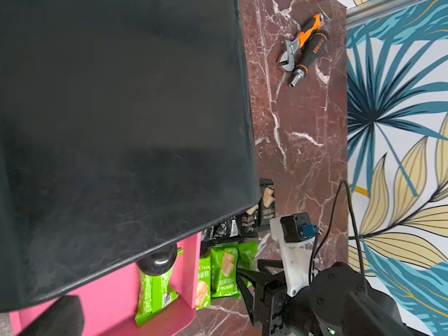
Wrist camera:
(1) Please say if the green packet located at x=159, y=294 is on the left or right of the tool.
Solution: left
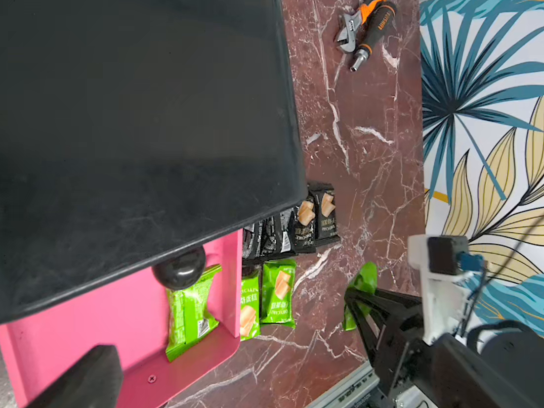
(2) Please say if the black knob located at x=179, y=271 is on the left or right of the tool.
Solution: left
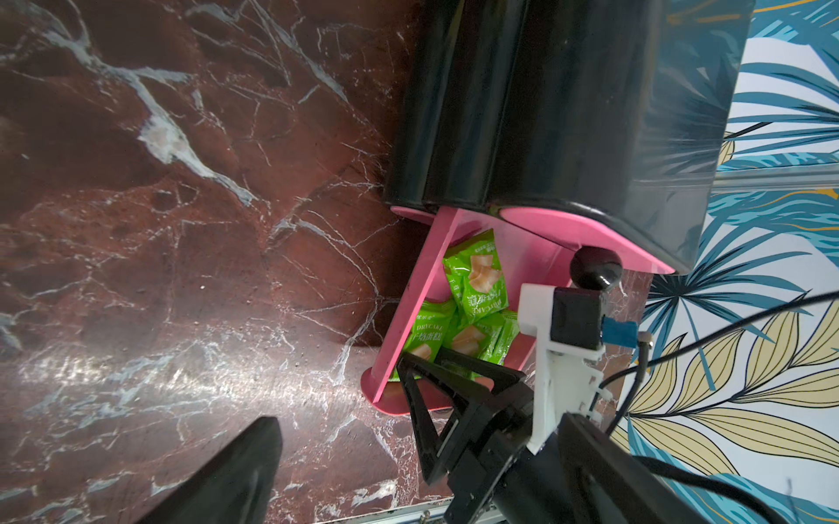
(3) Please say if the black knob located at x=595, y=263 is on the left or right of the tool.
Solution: right
